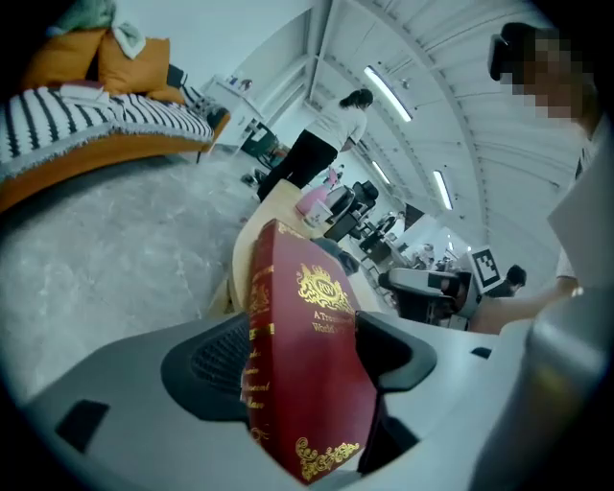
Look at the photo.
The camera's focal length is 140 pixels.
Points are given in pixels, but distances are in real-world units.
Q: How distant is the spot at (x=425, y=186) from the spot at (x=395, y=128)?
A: 1.95 meters
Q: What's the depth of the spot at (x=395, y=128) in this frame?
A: 2.72 meters
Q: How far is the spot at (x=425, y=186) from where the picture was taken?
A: 3.49 meters
